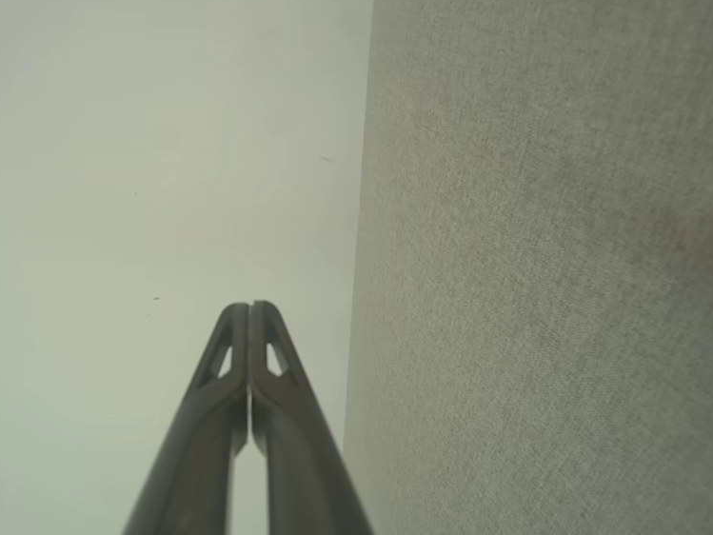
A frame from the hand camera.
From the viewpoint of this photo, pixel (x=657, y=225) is 14.7 cm away.
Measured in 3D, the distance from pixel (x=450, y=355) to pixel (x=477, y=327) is 3.5 cm.
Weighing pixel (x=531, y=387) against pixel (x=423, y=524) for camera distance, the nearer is pixel (x=531, y=387).
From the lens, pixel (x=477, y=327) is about 23.8 cm away.
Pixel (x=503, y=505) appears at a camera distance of 21.9 cm.
